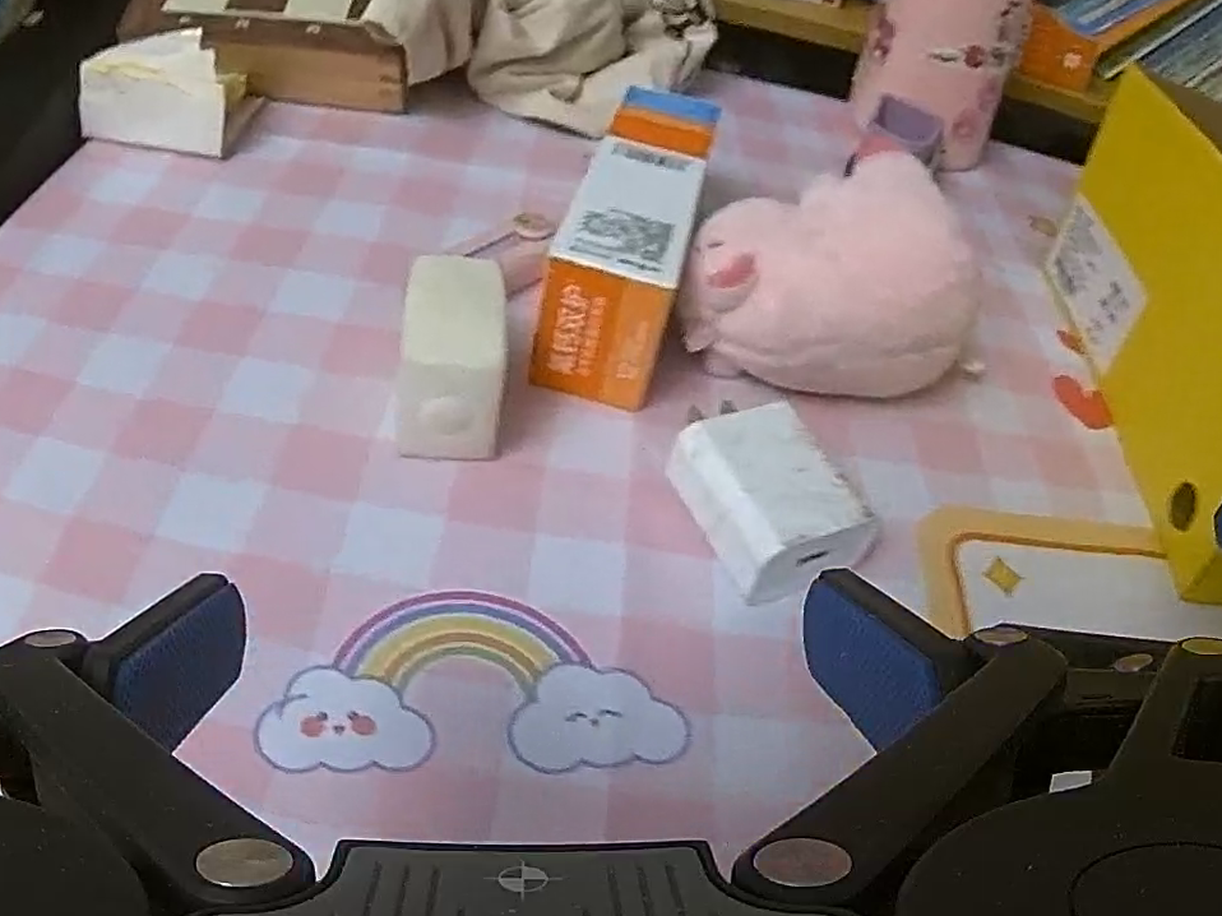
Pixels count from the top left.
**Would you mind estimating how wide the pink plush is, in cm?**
6.9 cm

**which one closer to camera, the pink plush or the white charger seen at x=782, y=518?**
The white charger

